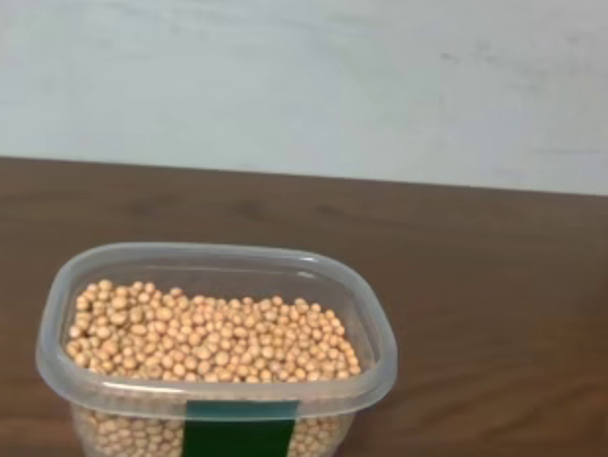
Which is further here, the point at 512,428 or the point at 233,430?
the point at 512,428

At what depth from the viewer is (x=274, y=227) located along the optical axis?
21.15 inches

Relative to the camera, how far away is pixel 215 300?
0.334 metres

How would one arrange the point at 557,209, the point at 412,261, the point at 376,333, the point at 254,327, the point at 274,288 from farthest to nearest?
the point at 557,209 → the point at 412,261 → the point at 274,288 → the point at 254,327 → the point at 376,333

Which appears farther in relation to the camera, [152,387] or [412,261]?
[412,261]

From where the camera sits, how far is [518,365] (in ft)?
1.362

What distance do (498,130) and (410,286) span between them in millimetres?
254

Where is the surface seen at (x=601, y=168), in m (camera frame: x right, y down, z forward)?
(0.319, -0.064, 0.704)

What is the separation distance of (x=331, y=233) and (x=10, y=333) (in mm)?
269

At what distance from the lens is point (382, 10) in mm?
583

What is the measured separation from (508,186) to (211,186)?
0.320m

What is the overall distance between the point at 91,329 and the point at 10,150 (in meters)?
0.349

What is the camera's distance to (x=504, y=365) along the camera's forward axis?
0.413 meters

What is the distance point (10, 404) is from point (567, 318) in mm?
382

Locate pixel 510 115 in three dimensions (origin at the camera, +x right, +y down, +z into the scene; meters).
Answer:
(0.206, -0.112, 0.655)

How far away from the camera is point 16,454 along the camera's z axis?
11.45 inches

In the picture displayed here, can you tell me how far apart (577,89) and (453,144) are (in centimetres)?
13.3

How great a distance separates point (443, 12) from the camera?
594 mm

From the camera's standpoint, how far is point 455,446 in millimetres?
341

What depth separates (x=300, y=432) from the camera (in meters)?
0.275

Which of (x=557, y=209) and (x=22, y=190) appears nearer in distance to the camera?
(x=22, y=190)

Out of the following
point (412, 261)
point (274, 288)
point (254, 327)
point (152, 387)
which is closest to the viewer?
point (152, 387)

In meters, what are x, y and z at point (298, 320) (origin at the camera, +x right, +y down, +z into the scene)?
(-0.003, 0.048, 0.333)
